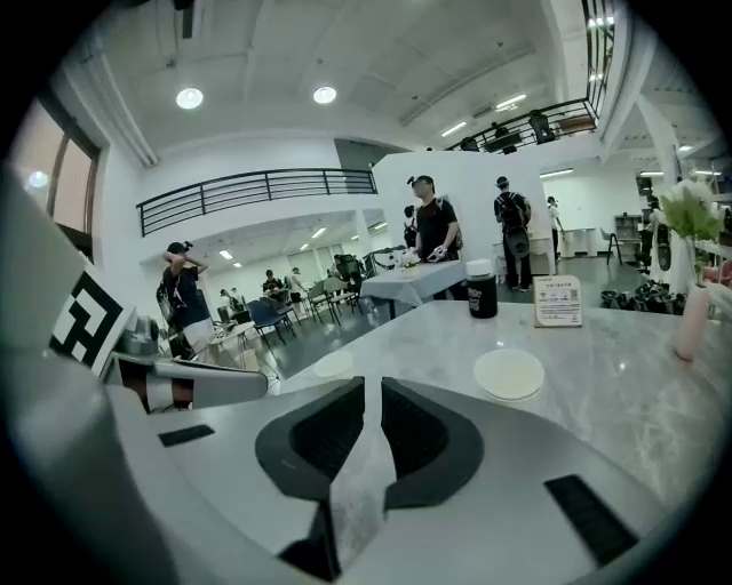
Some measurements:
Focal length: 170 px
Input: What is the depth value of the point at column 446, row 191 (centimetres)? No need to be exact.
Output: 301 centimetres
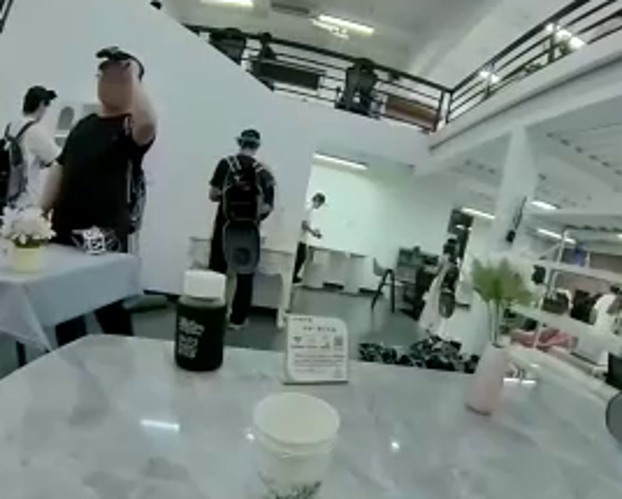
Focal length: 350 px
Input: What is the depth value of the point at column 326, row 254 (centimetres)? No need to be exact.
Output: 550 centimetres
